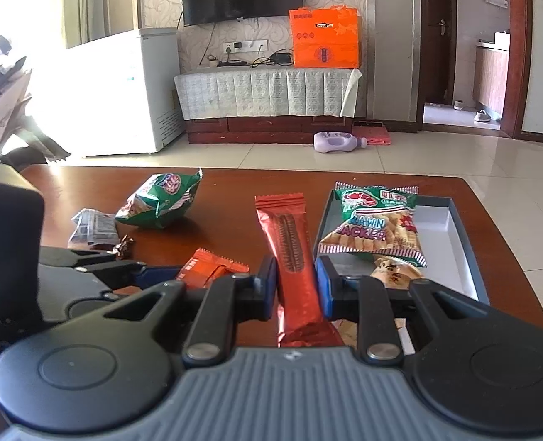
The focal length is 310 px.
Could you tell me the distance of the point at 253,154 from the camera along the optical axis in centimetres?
193.5

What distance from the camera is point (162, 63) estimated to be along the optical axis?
74.77 inches

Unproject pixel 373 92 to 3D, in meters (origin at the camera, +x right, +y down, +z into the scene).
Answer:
(0.753, -0.944, 2.057)

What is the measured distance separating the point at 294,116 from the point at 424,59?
3.594 feet

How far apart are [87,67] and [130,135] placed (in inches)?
24.94

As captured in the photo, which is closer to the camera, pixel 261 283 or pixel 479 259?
pixel 261 283

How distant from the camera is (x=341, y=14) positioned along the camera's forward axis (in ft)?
4.71

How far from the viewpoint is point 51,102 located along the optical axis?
193.0 centimetres

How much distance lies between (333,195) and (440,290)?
346mm

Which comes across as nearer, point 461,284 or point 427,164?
point 461,284

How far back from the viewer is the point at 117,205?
1.669 feet

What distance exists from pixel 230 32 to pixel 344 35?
0.99 metres

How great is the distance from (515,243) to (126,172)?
1380mm

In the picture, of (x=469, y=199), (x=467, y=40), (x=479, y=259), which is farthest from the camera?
(x=467, y=40)

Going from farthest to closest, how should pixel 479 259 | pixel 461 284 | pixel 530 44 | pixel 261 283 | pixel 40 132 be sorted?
1. pixel 530 44
2. pixel 40 132
3. pixel 479 259
4. pixel 461 284
5. pixel 261 283

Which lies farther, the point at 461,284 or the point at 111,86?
the point at 111,86

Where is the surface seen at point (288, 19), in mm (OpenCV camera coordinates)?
(103, -1469, 1913)

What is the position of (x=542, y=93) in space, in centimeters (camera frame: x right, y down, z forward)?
(230.3, -102.3, 166.9)

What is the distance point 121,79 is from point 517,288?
222.6 cm

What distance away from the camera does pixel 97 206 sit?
1.679 feet

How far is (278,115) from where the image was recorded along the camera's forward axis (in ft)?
6.38

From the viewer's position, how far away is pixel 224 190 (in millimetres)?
529

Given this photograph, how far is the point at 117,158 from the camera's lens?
206.9cm
